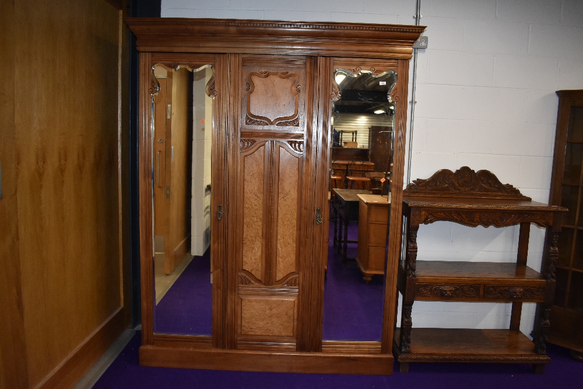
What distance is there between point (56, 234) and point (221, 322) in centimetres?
104

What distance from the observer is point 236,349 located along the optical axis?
2232 mm

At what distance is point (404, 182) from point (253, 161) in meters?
1.12

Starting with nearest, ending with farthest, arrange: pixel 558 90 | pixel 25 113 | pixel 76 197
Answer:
1. pixel 25 113
2. pixel 76 197
3. pixel 558 90

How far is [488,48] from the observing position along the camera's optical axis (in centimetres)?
247

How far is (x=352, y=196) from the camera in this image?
2191 millimetres

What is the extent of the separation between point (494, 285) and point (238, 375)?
5.51 feet

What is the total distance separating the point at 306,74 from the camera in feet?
6.70

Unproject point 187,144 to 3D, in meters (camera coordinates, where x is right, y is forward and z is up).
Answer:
(-0.61, 2.09, 0.29)

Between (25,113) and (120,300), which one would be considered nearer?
(25,113)

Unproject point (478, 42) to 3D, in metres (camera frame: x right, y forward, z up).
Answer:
(1.29, 2.46, 1.05)

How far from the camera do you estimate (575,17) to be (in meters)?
2.48

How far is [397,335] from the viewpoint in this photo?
8.05 ft

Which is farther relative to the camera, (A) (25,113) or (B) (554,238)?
(B) (554,238)

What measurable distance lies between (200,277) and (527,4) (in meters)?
2.85

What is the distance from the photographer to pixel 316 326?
2215 millimetres

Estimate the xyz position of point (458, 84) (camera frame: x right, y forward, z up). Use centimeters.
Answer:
(115, 246, 76)

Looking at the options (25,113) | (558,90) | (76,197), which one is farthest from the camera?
(558,90)

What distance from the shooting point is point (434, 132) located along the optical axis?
2.48m

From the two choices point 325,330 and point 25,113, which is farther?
point 325,330

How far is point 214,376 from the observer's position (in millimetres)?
2184

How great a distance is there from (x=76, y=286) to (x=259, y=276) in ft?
3.41

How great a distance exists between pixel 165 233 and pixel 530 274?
7.69 ft
